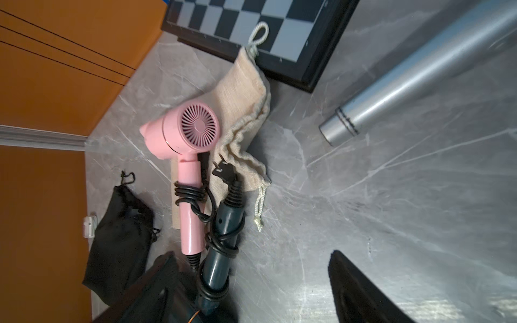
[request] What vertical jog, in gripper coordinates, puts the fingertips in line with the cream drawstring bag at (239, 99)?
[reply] Up 4.5 centimeters.
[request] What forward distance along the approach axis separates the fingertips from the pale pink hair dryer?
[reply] 15.1 centimeters.
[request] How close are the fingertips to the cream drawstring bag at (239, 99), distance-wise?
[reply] 19.2 centimeters.
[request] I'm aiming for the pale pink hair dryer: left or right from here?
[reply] Left.
